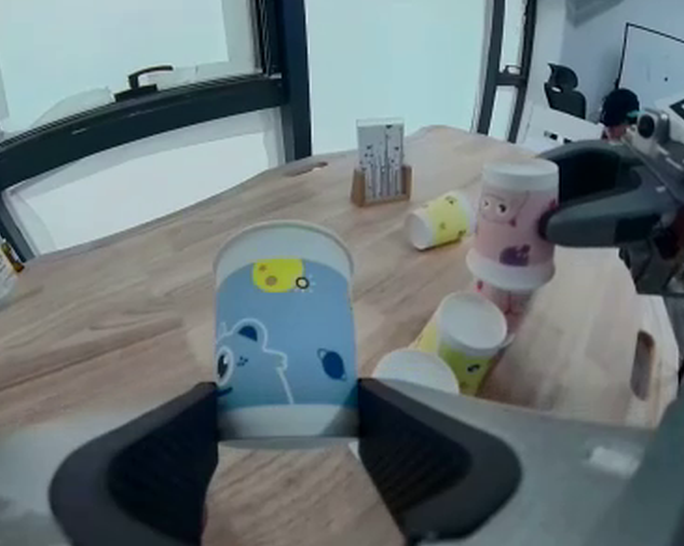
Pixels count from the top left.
Input: The yellow-printed cup at pixel (x=474, y=340) is how far from the camera in inches? Just the number.
Output: 7.8
Input: How much larger is the depth of the white cup at pixel (x=418, y=371) than that of the blue paper cup at pixel (x=287, y=315) in inches? Just the number.
Output: 3.3
Input: What depth does the camera see pixel (x=58, y=259) at in inches? Just the number.
Output: 13.1
